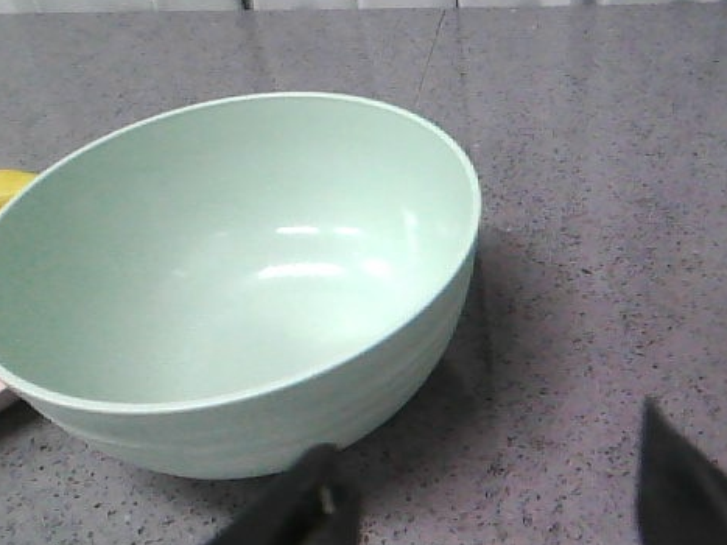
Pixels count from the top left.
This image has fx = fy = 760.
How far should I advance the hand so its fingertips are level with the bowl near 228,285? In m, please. 0.269 meters
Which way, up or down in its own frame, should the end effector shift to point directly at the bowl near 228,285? Down
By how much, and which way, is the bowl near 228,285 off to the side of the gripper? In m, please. Left by 0.133 meters
